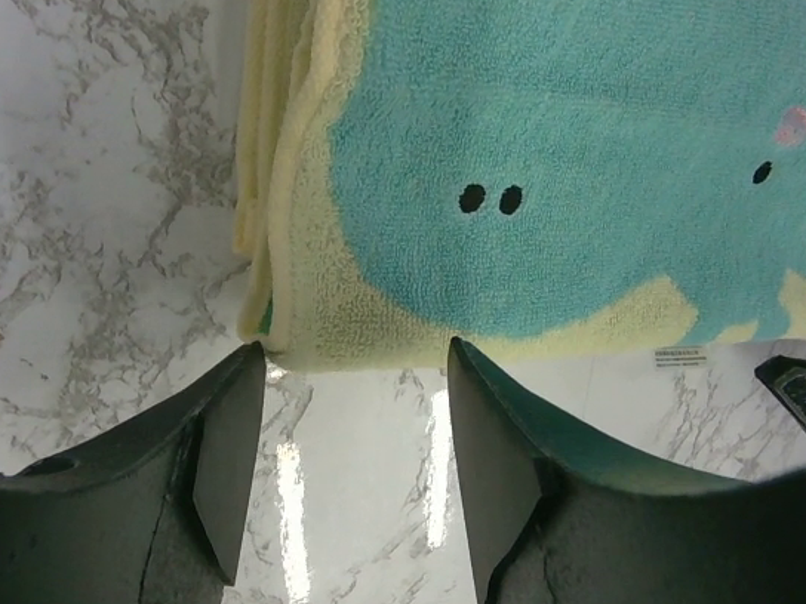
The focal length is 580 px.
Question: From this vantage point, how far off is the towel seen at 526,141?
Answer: 15.7 cm.

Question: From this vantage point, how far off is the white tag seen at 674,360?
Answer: 26.6 cm.

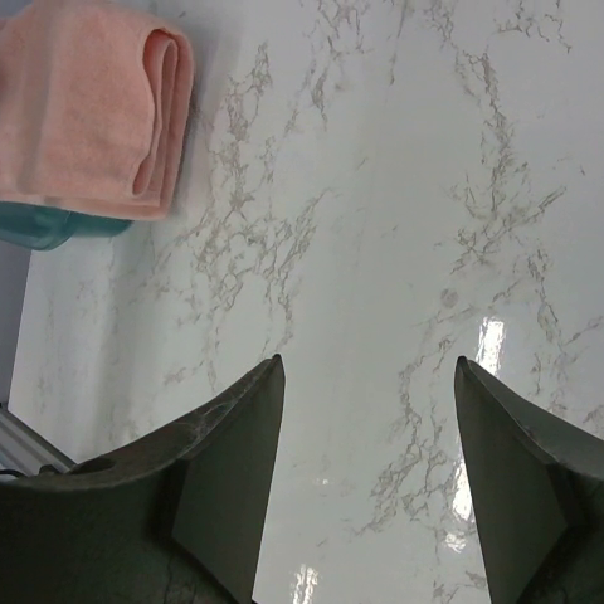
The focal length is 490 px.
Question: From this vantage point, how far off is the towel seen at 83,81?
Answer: 43.9 cm.

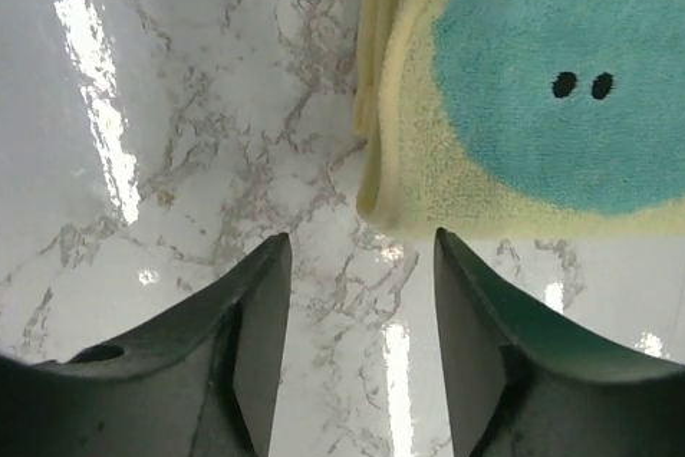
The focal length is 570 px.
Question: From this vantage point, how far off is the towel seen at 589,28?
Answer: 16.2 cm.

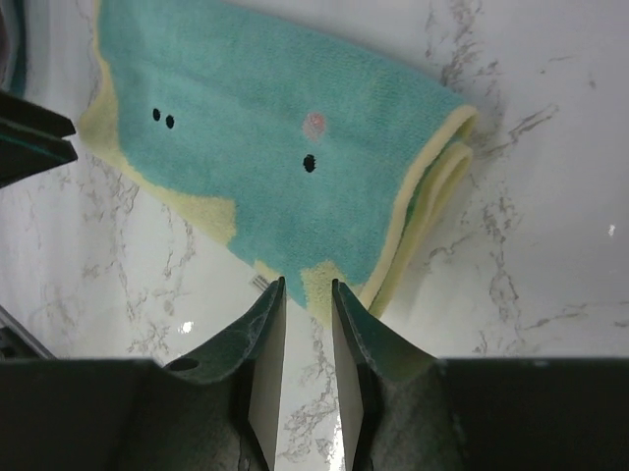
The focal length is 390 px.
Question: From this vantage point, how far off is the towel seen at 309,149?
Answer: 18.9 cm.

